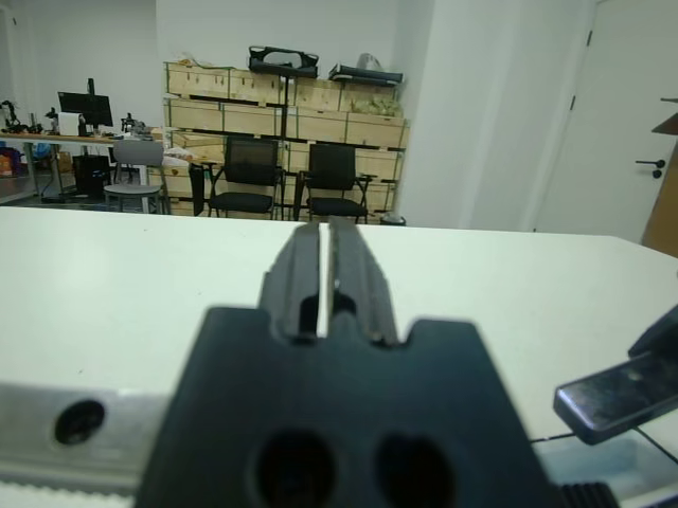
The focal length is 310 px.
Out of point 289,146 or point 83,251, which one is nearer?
point 83,251

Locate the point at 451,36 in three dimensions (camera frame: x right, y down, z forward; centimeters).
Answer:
(93.5, -156.5, 221.5)

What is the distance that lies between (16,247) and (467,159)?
108.41 inches

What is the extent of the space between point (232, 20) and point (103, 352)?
3245mm

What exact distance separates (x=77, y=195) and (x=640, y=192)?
4.75m

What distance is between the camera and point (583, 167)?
2.27 m

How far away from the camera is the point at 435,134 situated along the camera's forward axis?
244.4 cm

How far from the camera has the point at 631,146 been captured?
1.94 meters

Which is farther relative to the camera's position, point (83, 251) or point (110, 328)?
point (83, 251)

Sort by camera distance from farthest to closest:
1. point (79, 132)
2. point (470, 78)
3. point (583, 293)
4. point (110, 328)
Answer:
point (79, 132)
point (470, 78)
point (583, 293)
point (110, 328)

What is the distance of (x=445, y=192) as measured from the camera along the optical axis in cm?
261.0

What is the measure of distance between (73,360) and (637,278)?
77.0 cm

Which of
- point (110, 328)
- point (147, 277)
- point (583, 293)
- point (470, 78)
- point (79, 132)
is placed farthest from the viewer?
point (79, 132)

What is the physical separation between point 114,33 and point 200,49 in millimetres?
1171

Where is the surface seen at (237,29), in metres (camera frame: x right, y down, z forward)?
(-0.710, -1.948, 2.673)

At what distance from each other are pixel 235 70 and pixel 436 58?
1489mm

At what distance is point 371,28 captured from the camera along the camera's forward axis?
2.74 meters

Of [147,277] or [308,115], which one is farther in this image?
[308,115]

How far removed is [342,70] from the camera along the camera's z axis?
7.237ft

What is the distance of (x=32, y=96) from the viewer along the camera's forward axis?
321.6 cm

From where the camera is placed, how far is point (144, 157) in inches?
98.31

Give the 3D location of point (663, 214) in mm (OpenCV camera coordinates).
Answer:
(1668, -201, 1465)

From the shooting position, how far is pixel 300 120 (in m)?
2.46
